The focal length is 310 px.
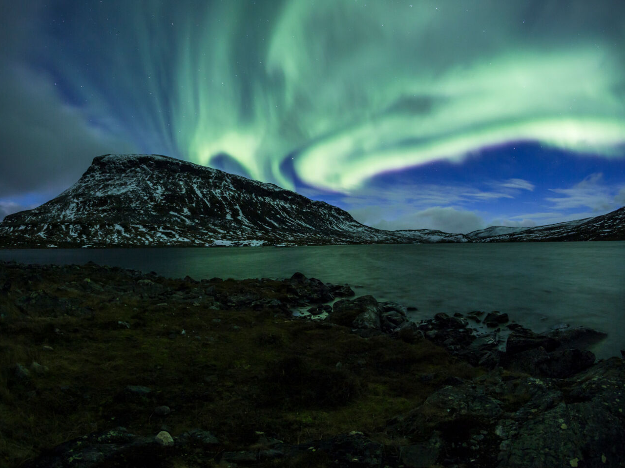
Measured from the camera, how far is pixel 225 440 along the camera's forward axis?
6.29 meters

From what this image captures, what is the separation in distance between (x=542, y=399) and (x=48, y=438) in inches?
377

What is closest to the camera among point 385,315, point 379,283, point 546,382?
point 546,382

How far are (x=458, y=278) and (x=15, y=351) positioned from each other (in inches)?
2008

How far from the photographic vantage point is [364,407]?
851cm

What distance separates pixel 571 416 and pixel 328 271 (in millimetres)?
56624

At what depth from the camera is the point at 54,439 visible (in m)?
5.43

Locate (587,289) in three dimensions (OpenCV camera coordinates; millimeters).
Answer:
(31262, 6453, 36332)

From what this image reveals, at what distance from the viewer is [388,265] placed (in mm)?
72287

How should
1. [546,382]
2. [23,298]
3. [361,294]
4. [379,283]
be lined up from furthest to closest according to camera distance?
[379,283] → [361,294] → [23,298] → [546,382]

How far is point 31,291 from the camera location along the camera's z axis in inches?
703

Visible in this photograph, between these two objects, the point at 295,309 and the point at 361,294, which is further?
the point at 361,294

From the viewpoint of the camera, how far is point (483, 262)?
76.7m

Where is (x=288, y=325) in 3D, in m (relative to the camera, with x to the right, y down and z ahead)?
(-1.30, 5.01, 16.94)

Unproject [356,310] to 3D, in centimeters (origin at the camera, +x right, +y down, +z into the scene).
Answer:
(296, 519, 2107)

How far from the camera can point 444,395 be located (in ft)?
24.6

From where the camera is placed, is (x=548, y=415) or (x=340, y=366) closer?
(x=548, y=415)

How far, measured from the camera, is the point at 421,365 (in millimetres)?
12397

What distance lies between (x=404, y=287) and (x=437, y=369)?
2965 cm

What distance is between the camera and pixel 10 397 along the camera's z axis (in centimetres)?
638

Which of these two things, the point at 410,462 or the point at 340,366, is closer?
the point at 410,462

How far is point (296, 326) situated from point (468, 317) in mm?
15780

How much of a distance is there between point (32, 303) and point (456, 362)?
19209 mm
